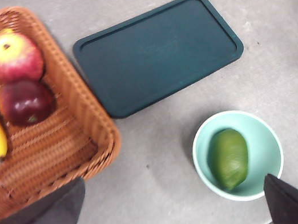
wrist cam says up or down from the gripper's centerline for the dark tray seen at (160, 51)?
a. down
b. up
b

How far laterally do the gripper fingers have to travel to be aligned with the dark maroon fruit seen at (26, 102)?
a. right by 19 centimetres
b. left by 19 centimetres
b

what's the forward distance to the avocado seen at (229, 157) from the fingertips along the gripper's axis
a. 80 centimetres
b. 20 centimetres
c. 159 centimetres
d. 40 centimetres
b

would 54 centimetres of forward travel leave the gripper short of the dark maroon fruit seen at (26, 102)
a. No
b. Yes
a

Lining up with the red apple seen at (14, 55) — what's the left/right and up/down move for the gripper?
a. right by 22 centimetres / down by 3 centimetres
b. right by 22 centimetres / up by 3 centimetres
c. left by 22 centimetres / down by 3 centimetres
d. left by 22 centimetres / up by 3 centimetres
d

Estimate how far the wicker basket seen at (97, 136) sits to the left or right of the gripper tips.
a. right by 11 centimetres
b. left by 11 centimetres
b

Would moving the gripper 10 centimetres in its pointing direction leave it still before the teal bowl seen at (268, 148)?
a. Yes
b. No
a

